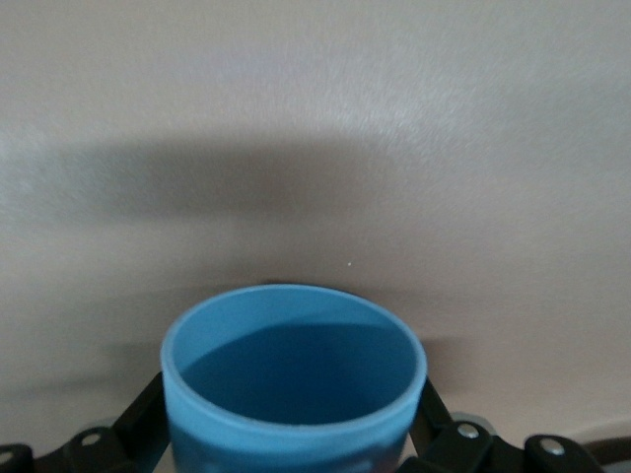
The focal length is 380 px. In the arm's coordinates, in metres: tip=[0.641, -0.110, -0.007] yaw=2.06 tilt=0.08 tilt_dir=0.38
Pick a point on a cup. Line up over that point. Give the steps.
Cup: pixel (294, 388)
Going straight down, the gripper lands at: (292, 376)
Gap right in the image: about 0.002 m
Gap up in the image: about -0.001 m
Image right, in the arm's axes = (cos(yaw), sin(yaw)) = (cos(2.06), sin(2.06)) = (-0.470, 0.883)
Image up, in the arm's axes = (-sin(yaw), cos(yaw)) = (-0.883, -0.470)
Move = gap right * image right + gap up * image up = 0.002 * (-0.470, 0.883) + (-0.001) * (-0.883, -0.470) = (0.000, 0.002) m
Goal = tip + move = (0.641, -0.110) + (0.000, 0.002) = (0.641, -0.108) m
Distance to move = sqrt(0.000^2 + 0.002^2) = 0.002 m
Lined up before moving (within 0.02 m)? 0.002 < 0.02, so yes
